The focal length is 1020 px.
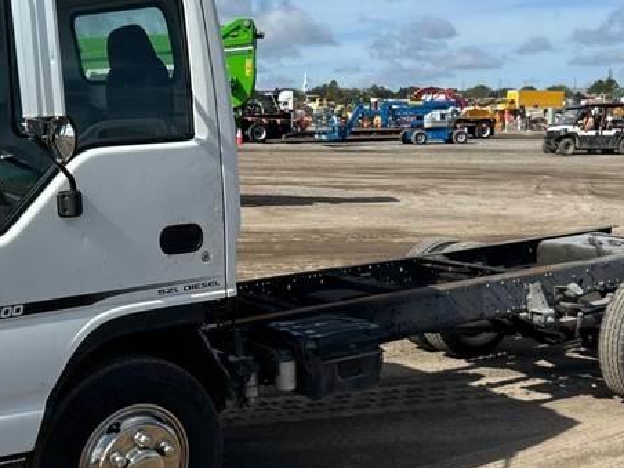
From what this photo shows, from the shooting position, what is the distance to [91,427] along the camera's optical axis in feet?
13.5

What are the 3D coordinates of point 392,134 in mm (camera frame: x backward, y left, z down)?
(-45863, -3589, -4430)

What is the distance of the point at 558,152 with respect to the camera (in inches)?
1448

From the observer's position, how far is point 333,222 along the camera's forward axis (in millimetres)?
15860

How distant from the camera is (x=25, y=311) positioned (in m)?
3.91

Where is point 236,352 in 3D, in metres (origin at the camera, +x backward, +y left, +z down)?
(-4.92, 0.37, 0.58)

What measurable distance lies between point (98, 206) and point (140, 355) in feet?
2.34

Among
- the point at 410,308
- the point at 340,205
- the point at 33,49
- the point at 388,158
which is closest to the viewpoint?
the point at 33,49

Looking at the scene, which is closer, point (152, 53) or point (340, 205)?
point (152, 53)

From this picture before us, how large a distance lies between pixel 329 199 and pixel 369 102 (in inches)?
1145

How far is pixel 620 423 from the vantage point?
6346 millimetres

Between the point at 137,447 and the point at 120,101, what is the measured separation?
1.45 m

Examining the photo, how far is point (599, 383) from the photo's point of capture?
7.29 metres

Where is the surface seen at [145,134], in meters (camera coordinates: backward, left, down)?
(-4.22, 0.69, -0.41)

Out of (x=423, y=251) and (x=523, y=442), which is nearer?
(x=523, y=442)

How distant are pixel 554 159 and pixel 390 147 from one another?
383 inches

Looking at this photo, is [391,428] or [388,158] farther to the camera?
[388,158]

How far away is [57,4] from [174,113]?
657 millimetres

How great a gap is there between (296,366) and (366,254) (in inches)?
311

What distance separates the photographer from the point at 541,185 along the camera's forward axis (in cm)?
2279

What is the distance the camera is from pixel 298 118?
1796 inches

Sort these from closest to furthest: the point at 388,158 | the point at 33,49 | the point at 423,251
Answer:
the point at 33,49 → the point at 423,251 → the point at 388,158

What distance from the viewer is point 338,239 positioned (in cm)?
1410
